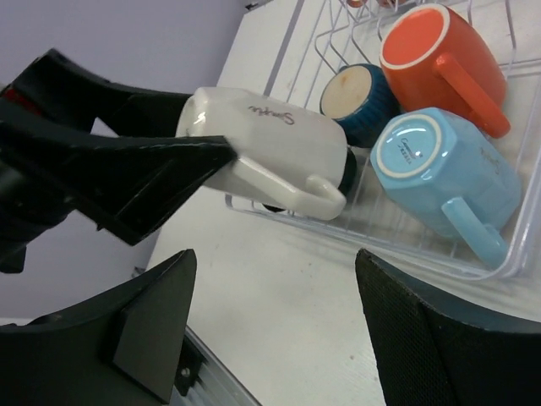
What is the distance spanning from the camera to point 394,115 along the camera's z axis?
34.0 cm

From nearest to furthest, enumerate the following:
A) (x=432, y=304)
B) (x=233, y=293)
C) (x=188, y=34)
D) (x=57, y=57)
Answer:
(x=432, y=304)
(x=57, y=57)
(x=233, y=293)
(x=188, y=34)

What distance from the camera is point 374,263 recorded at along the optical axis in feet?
0.42

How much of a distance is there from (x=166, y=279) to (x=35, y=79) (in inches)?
7.15

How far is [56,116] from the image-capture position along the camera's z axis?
20.4cm

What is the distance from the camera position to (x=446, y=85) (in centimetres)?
25.4

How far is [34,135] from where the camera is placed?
0.496 feet

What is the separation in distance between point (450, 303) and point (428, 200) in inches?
5.73

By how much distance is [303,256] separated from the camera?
1.449ft

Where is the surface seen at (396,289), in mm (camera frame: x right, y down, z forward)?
(38, 26, 106)

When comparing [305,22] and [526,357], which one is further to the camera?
[305,22]

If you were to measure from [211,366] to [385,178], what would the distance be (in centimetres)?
42.2

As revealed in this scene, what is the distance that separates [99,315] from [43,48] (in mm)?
764

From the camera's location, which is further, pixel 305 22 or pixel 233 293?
pixel 305 22

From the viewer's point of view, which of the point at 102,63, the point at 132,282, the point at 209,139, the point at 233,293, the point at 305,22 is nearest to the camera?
the point at 132,282

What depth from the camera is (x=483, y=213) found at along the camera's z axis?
225mm

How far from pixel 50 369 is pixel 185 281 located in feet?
0.23

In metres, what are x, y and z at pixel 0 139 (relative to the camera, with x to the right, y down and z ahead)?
(-0.125, -0.031, 0.148)

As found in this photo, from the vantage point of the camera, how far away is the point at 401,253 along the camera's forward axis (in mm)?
343

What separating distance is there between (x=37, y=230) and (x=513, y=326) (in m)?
0.25

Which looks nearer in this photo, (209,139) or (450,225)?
(209,139)

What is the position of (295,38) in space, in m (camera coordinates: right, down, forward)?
(0.034, -0.320, 0.623)

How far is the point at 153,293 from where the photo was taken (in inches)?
4.10
